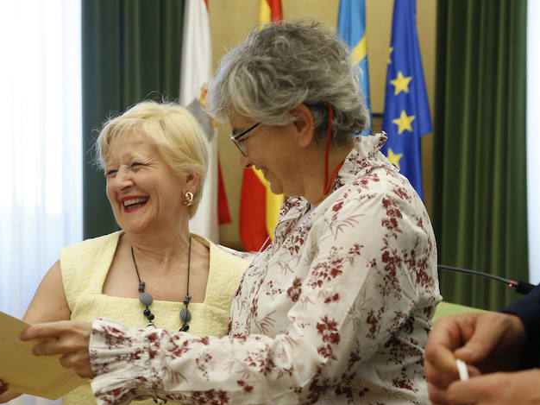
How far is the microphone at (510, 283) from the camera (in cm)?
182.4
